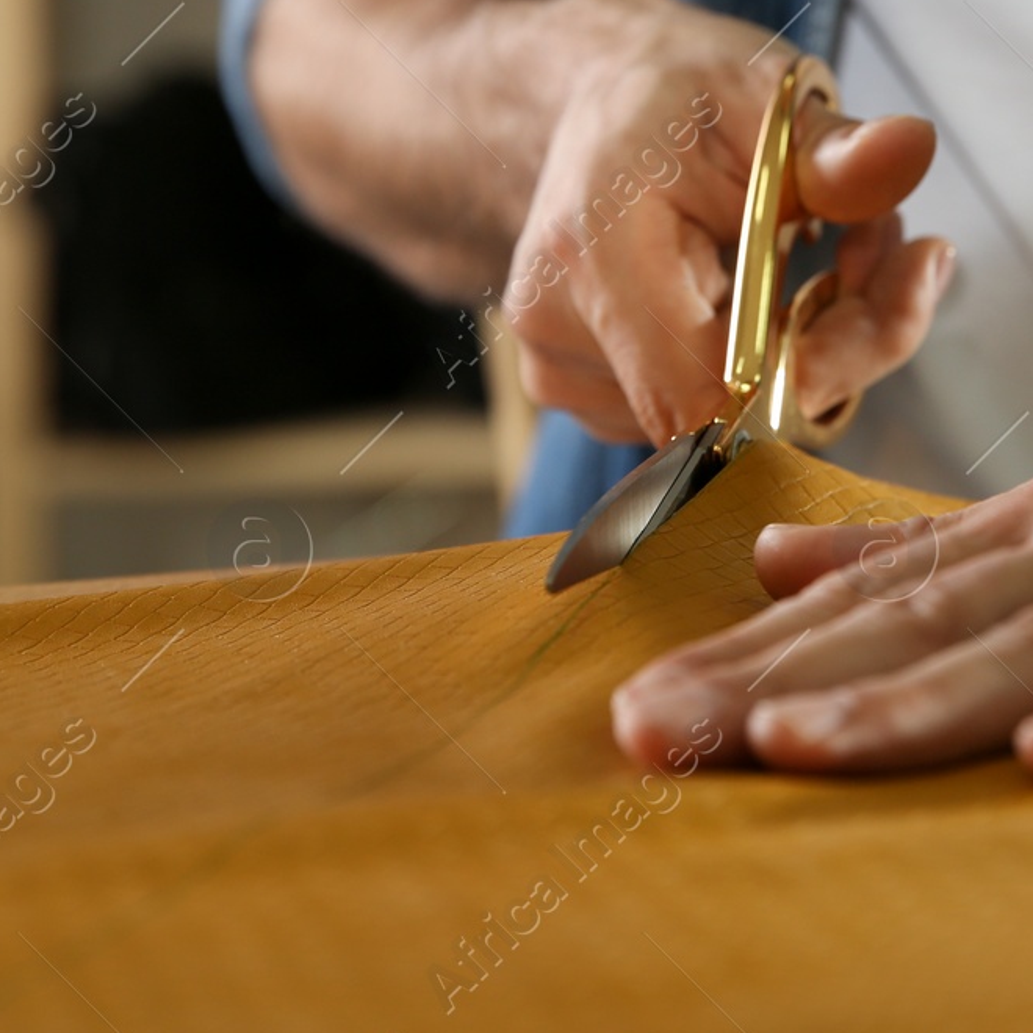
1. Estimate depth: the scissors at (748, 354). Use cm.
90.1
